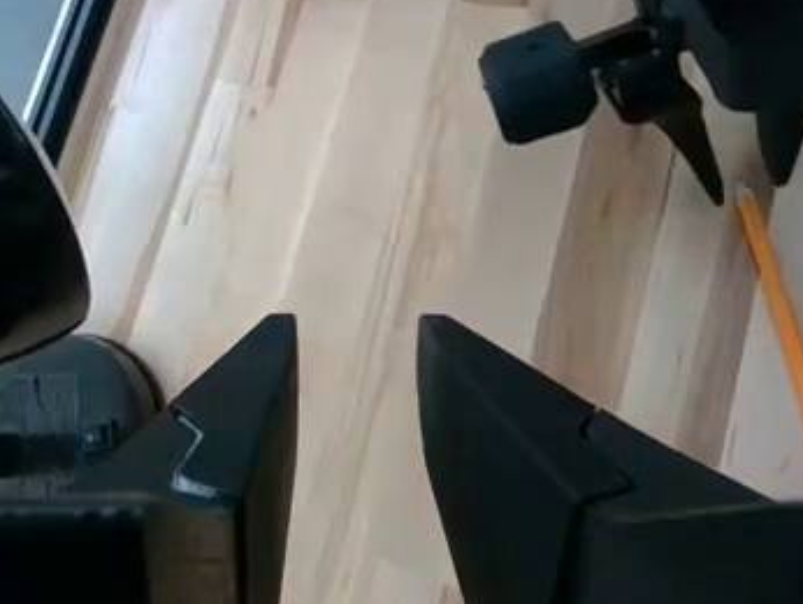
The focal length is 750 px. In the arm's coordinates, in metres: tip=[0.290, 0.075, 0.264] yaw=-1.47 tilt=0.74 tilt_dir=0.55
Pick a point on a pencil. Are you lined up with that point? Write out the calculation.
Pencil: at (794, 351)
Spot straight below the gripper: (540, 424)
Gap right in the picture ≈ 0.107 m
Gap up in the picture ≈ 0.028 m
Picture right, in the arm's axes = (cos(yaw), sin(yaw)) = (cos(-1.47), sin(-1.47)) = (0.101, -0.995)
Picture up, in the arm's axes = (-sin(yaw), cos(yaw)) = (0.995, 0.101)
Move = gap right · picture right + gap up · picture up = 0.107 · (0.101, -0.995) + 0.028 · (0.995, 0.101) = (0.039, -0.104) m
Target = tip + move = (0.290, 0.075) + (0.039, -0.104) = (0.329, -0.029) m
Length of the move = √(0.039² + (-0.104)²) = 0.111 m
Lined up (within 0.02 m)? 0.111 ≥ 0.02, so no
